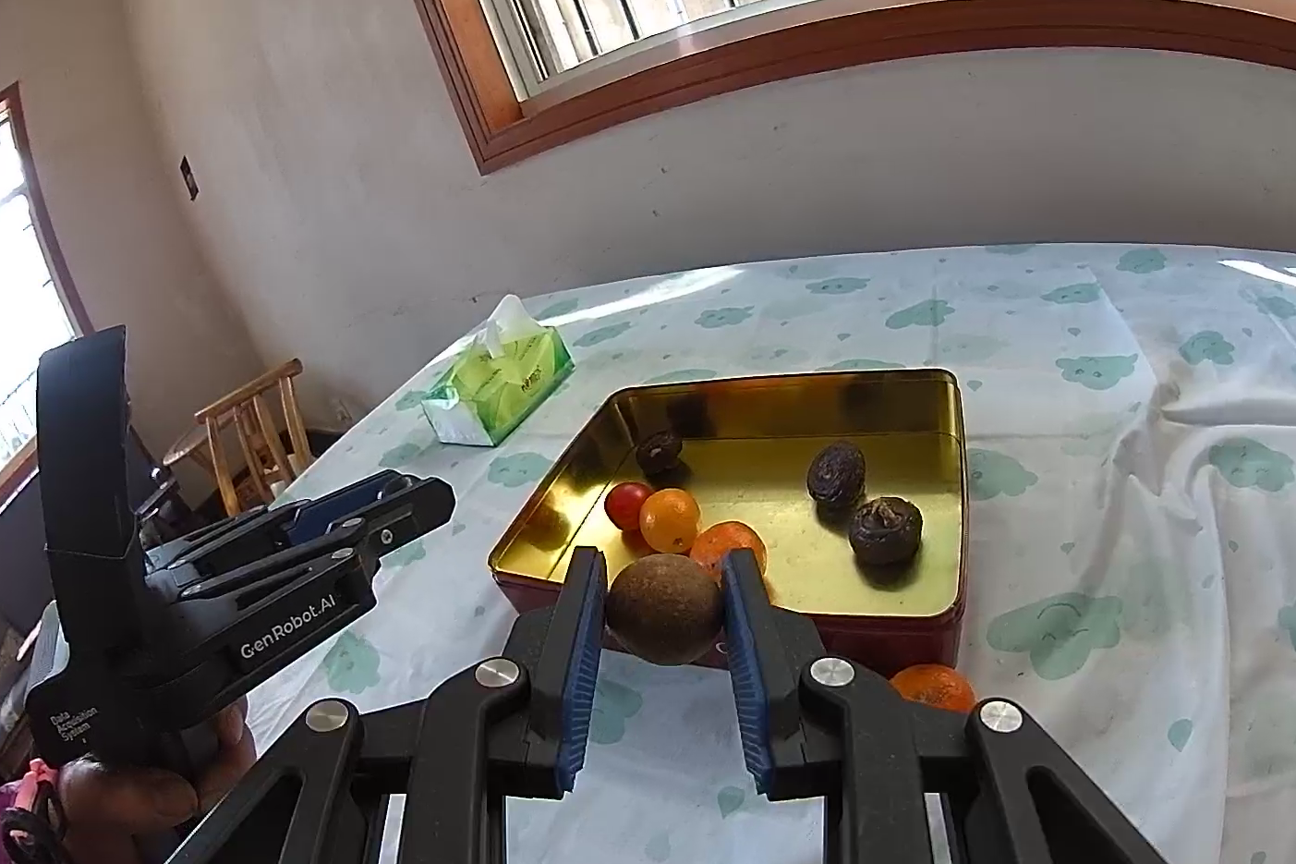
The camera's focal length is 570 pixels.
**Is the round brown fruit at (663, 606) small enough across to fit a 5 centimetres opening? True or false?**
true

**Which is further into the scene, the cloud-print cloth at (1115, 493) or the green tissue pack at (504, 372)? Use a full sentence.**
Of the cloud-print cloth at (1115, 493) and the green tissue pack at (504, 372), the camera is farther from the green tissue pack.

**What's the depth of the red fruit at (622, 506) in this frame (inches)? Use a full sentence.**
The red fruit at (622, 506) lies at roughly 13.4 inches from the camera.

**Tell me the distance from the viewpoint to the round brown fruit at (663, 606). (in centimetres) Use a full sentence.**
The round brown fruit at (663, 606) is at a depth of 10.3 centimetres.

